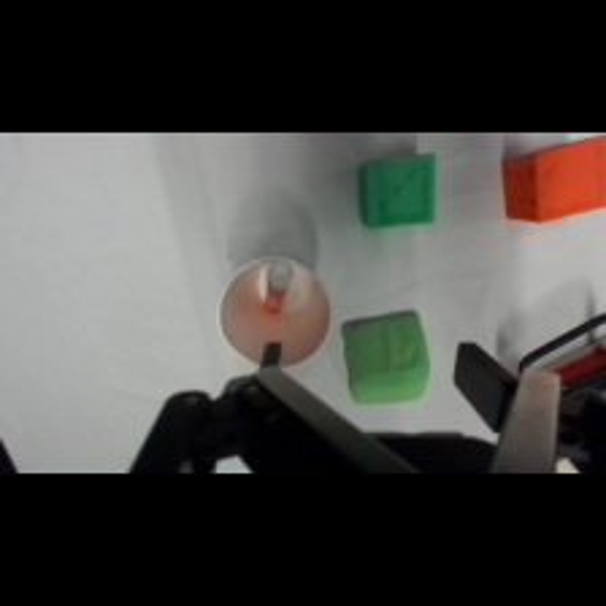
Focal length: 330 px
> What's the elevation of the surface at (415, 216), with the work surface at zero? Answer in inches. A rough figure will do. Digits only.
2
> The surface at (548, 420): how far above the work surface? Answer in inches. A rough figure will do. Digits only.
10
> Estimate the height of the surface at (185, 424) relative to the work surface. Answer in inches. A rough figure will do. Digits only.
10
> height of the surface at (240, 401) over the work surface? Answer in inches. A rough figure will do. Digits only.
10
